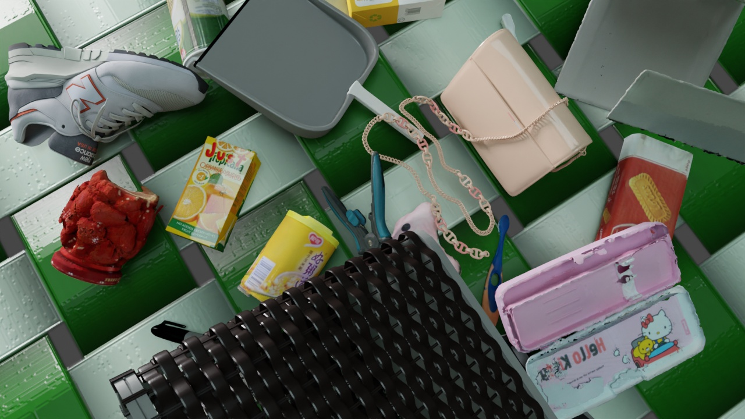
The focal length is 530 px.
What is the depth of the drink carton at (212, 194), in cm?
61.0
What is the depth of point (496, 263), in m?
0.604
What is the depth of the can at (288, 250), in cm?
58.3
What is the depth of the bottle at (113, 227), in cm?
57.9
